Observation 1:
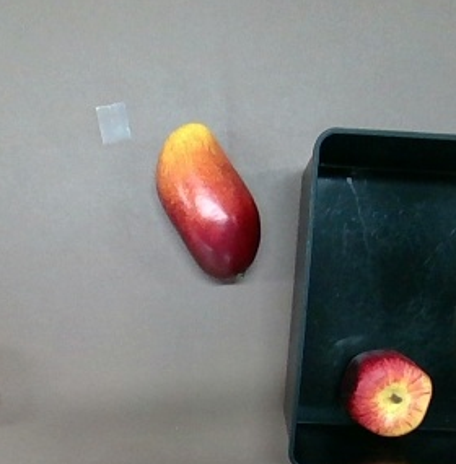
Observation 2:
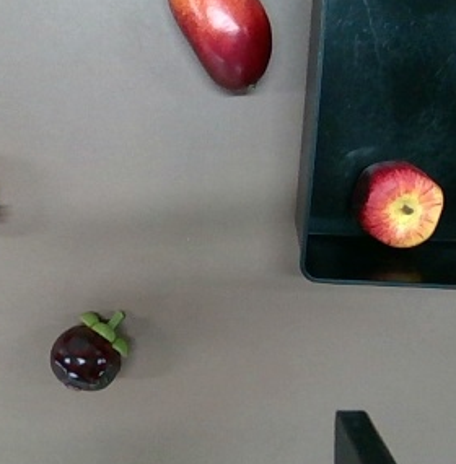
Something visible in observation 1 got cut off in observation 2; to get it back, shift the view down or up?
Up.

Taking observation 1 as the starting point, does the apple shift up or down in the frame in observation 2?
Up.

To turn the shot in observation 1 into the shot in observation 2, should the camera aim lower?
Yes.

